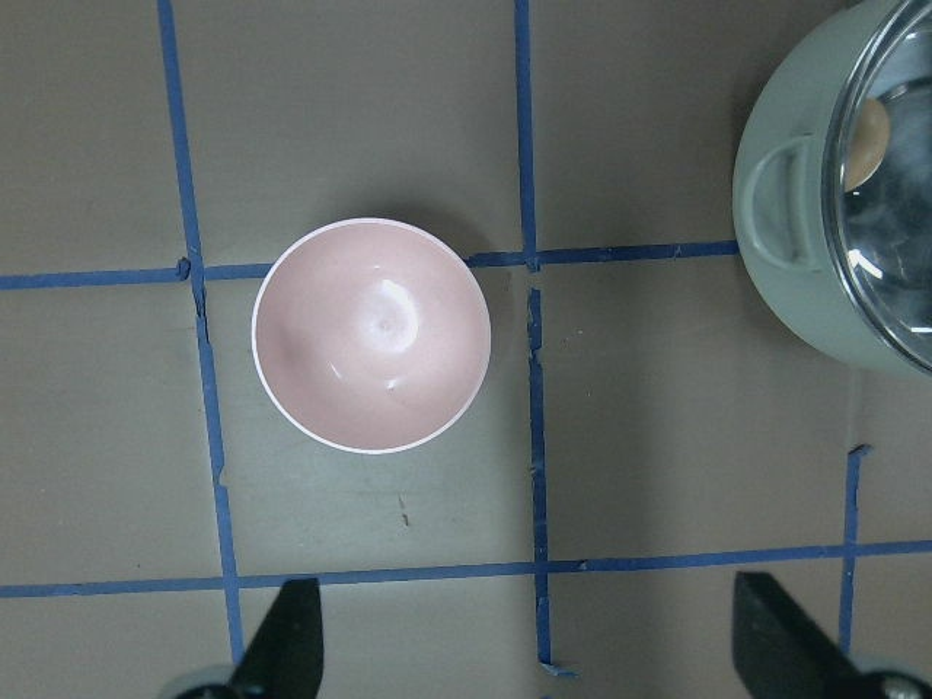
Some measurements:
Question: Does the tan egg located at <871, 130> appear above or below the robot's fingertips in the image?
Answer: above

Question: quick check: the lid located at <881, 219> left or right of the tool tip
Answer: right

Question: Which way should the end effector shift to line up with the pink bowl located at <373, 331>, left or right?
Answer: left

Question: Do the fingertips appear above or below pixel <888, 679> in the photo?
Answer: above

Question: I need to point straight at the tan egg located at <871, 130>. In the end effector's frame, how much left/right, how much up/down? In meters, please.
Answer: right 0.224 meters, up 0.162 meters

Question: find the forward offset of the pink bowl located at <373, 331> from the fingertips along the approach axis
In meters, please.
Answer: 0.326 meters

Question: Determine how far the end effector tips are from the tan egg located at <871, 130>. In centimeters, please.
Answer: 37.3 centimeters

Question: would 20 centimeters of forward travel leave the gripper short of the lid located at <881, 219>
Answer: yes

